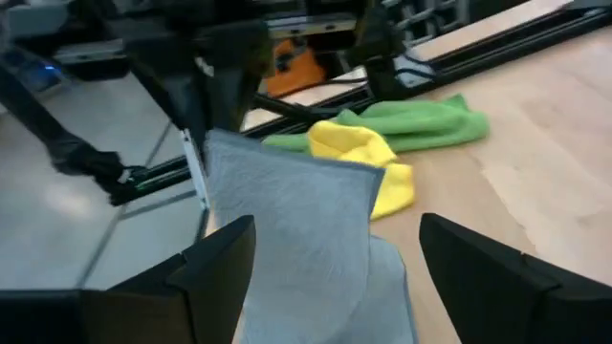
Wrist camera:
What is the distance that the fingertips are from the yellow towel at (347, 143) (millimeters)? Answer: approx 357 millimeters
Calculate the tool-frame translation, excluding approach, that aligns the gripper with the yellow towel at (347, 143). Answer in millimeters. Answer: right 49 millimeters; down 63 millimeters
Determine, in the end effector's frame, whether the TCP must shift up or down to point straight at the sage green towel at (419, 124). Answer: down
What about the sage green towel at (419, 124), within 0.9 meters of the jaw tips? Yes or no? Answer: yes
